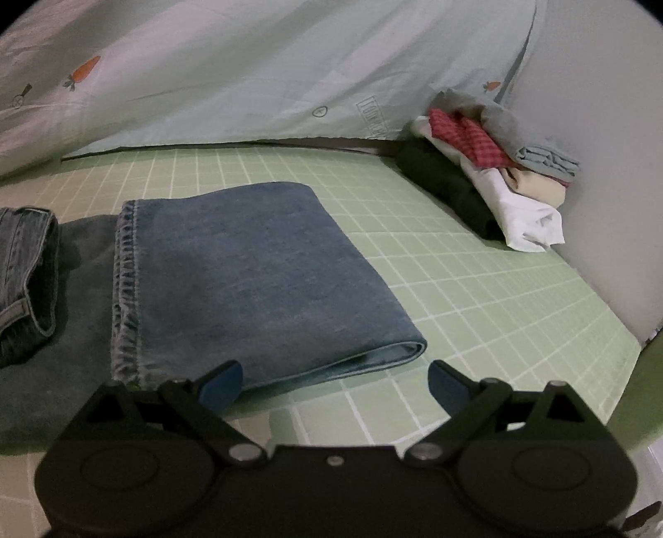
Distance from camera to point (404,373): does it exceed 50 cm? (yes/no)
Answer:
No
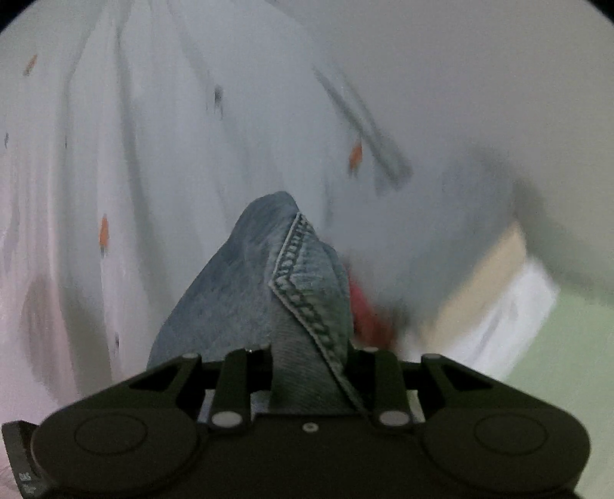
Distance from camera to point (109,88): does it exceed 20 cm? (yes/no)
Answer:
Yes
